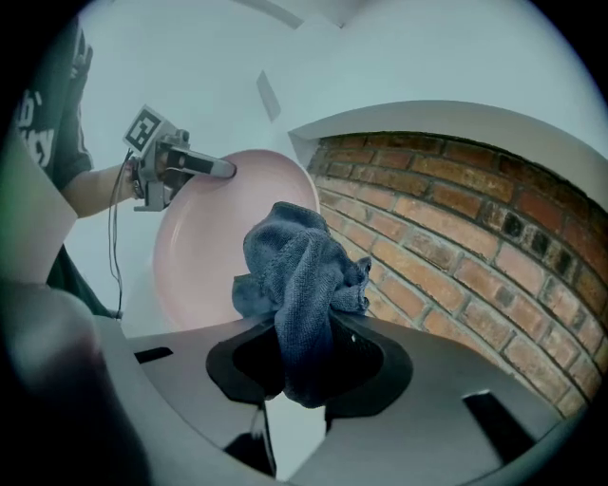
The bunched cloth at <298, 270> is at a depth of 4 in.
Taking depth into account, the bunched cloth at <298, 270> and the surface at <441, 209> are 13 in apart.
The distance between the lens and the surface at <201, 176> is 7 in.
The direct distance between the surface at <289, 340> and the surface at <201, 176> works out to 10 in.
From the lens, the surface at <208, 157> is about 7 in away.
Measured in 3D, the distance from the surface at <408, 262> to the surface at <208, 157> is 16 in.
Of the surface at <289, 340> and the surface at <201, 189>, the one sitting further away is the surface at <201, 189>.
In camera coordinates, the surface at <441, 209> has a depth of 9 in.
